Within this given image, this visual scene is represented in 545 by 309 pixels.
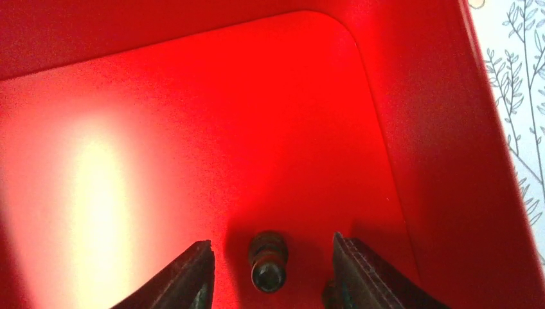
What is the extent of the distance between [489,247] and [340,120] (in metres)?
0.063

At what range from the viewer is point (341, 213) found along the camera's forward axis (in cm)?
11.0

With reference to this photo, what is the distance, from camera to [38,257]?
0.343 ft

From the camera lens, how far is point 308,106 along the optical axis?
11.1cm

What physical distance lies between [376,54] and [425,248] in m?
0.073

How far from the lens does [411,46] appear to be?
7.6cm

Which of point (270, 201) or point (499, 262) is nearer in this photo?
point (499, 262)

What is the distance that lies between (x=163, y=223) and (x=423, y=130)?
9.7 centimetres

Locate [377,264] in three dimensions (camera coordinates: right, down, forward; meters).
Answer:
(0.026, 0.027, 0.069)

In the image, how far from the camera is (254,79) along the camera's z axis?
0.110m

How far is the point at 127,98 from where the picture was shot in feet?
0.352

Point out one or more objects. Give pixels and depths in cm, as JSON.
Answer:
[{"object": "red tray", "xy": [418, 96], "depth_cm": 8.0}]

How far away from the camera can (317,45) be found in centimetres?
11.2

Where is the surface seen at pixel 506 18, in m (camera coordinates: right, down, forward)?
(0.102, -0.060, 0.119)

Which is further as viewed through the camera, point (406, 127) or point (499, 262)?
point (406, 127)

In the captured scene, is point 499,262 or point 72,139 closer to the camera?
point 499,262

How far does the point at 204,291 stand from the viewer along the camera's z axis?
0.071 meters

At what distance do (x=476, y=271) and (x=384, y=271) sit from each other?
0.030 meters
